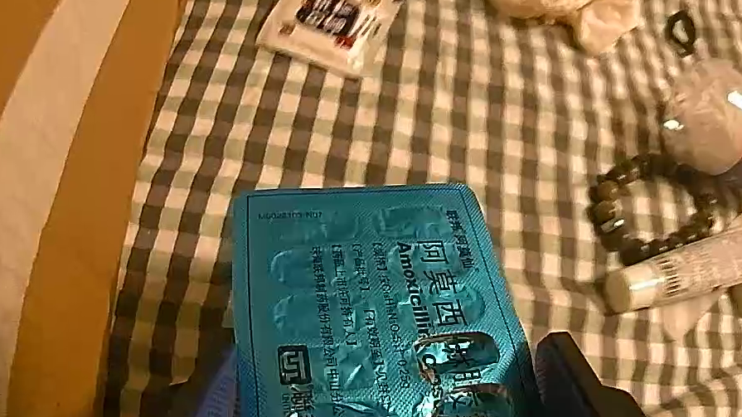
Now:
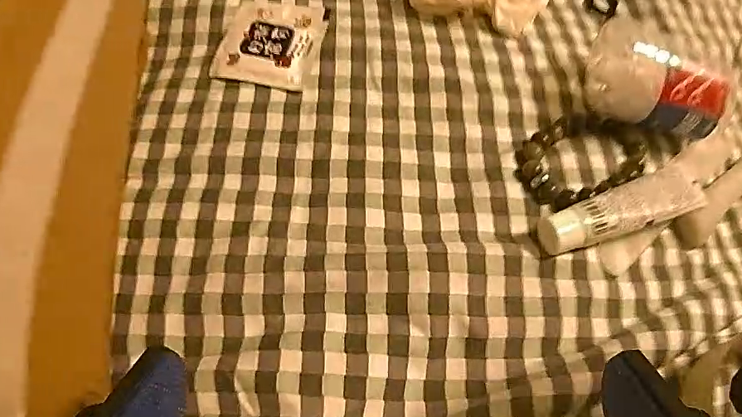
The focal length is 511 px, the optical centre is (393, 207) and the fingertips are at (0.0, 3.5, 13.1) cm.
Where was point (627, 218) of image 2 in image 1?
[699, 281]
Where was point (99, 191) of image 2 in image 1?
[114, 164]
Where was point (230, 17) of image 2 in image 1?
out of view
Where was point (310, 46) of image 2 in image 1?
[377, 28]
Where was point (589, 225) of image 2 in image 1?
[663, 284]
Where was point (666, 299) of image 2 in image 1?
[715, 370]
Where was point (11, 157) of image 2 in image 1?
[10, 105]
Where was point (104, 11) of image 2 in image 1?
out of view
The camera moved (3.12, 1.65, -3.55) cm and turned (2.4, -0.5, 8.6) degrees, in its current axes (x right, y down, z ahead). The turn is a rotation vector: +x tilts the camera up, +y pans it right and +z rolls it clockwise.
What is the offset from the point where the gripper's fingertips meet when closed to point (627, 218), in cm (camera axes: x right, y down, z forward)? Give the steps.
Same point in image 1: (699, 281)
Lens distortion: too large to triangulate
Estimated depth ~ 24.6 cm
Right of the camera ~ 12.2 cm
Down from the camera ~ 0.6 cm
From the fingertips = (right, down, depth) - fingertips = (12.2, 0.6, 24.6) - (0.0, 3.5, 13.1) = (12.2, -2.9, 11.5) cm
Would closing now pinch that exact spot? no
